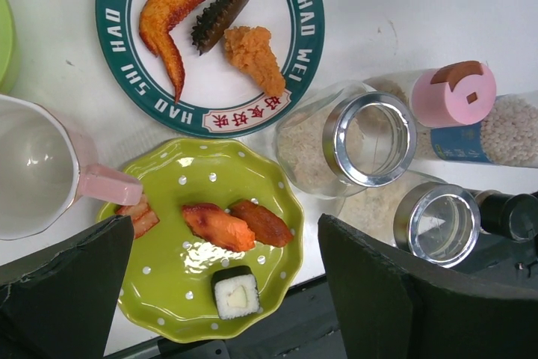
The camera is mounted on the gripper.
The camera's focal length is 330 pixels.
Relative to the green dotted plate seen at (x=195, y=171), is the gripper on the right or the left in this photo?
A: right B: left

A

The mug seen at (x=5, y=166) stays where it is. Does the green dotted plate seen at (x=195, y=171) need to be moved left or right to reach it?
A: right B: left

B

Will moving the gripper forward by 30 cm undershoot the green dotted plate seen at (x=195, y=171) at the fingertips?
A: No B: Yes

A

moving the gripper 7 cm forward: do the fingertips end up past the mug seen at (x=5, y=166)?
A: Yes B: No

B

